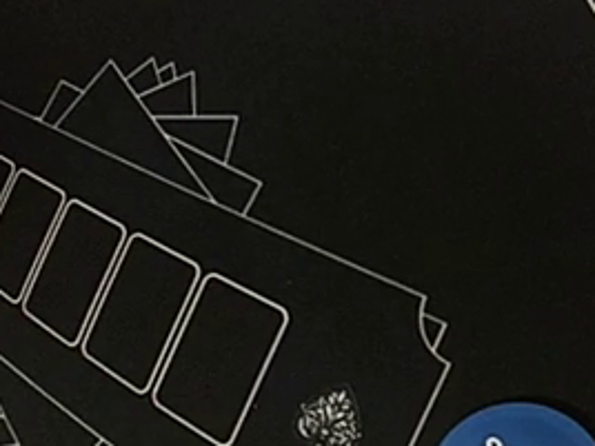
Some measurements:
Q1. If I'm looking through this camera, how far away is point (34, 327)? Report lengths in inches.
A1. 10.6 in.

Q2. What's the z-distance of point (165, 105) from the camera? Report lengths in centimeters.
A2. 26.7 cm.

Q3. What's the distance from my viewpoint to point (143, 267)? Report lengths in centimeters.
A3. 25.2 cm.

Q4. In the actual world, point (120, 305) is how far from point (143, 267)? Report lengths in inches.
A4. 0.6 in.

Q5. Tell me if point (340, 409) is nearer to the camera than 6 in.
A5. Nope.

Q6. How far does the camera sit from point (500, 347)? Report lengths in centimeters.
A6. 19.3 cm.

